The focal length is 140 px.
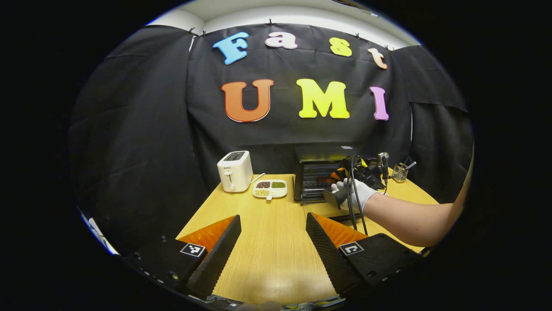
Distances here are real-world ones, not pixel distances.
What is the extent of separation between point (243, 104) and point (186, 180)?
1.999 feet

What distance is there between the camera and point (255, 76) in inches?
26.57

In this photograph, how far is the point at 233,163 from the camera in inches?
21.26

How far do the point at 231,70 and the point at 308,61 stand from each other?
479mm

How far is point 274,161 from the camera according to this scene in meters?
0.799

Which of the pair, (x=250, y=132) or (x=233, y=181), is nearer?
(x=233, y=181)

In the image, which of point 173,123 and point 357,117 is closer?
point 173,123

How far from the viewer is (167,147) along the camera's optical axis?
22.17 inches

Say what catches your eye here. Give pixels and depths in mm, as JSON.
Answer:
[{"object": "table", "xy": [267, 259], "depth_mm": 251}]

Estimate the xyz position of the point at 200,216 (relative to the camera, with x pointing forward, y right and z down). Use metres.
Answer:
(0.405, -0.267, 0.236)

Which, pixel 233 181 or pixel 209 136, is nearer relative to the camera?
pixel 233 181

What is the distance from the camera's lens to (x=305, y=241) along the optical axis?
30.4 cm

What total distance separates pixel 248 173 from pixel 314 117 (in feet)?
1.670

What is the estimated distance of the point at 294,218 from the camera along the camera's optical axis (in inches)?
16.05

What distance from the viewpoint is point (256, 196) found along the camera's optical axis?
53.3 cm

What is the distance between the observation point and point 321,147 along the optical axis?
60.7cm

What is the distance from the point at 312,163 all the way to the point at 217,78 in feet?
2.524

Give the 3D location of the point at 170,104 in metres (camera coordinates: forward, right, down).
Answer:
(0.535, -0.564, -0.332)
